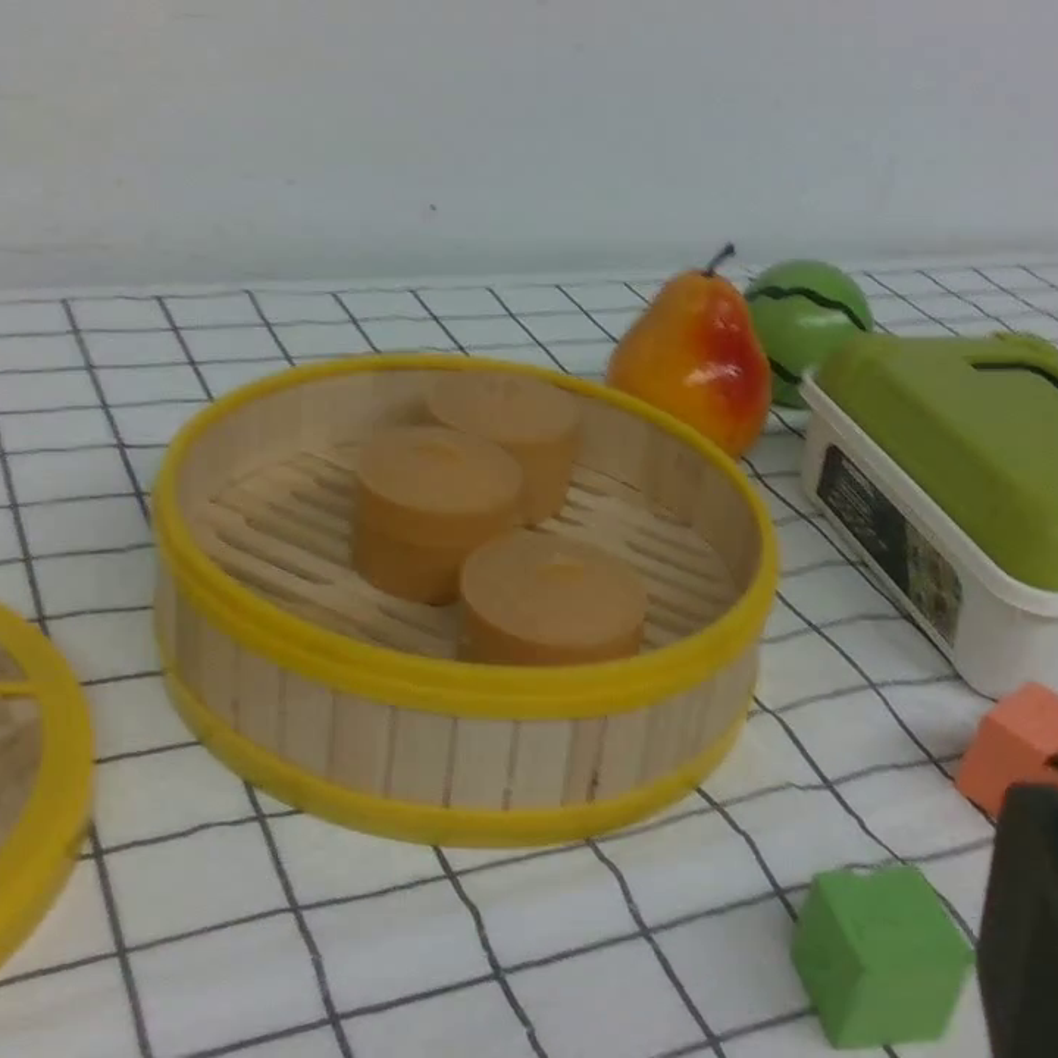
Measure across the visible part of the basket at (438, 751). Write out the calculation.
Actual size ≈ 19.3 cm
Edge pixels: (160, 571), (759, 631)
Size in pixels = √((759 − 160)² + (631 − 571)²) = 602 px
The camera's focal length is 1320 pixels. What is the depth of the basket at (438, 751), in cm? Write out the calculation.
Distance from the camera = focal length × actual size / size in pixels = 1320 × 19.3 / 602 = 42.3 cm
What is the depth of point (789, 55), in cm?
84.0
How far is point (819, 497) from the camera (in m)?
0.623
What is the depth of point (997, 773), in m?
0.459
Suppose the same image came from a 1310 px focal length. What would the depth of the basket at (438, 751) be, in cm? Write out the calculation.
Distance from the camera = focal length × actual size / size in pixels = 1310 × 19.3 / 602 = 42.0 cm
